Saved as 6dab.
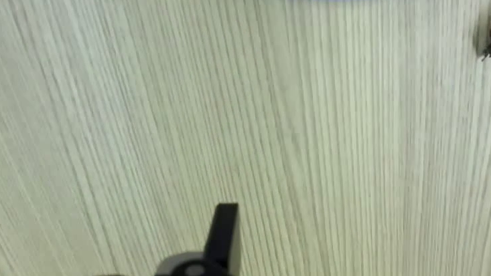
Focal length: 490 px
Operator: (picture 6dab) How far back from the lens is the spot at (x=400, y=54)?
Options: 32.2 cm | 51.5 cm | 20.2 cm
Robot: 32.2 cm
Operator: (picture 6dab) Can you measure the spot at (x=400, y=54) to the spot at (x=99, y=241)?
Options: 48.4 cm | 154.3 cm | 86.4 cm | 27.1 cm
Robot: 27.1 cm
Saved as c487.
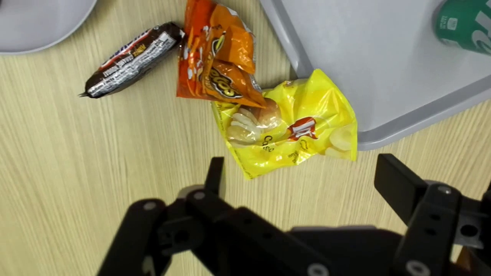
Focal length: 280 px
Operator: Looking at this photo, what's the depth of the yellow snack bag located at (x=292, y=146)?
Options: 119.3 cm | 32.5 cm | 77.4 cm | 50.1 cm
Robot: 32.5 cm
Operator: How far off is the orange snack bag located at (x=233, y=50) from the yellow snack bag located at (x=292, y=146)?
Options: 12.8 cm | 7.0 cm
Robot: 12.8 cm
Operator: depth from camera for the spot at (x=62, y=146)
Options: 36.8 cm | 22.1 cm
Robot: 36.8 cm
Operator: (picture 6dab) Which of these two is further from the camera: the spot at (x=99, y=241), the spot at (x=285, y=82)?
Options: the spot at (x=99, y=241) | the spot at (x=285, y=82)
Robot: the spot at (x=99, y=241)
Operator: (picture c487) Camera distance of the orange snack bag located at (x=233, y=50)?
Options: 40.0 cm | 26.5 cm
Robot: 26.5 cm
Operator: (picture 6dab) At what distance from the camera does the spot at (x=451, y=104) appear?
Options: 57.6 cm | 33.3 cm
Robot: 33.3 cm
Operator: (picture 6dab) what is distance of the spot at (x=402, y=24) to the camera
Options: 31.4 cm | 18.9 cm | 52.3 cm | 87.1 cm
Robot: 31.4 cm
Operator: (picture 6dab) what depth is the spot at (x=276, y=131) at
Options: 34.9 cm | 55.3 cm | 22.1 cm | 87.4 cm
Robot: 34.9 cm
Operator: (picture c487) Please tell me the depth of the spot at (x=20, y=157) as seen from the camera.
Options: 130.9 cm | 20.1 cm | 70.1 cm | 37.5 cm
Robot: 37.5 cm
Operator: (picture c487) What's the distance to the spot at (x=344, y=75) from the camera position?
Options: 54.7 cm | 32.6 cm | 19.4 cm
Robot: 32.6 cm
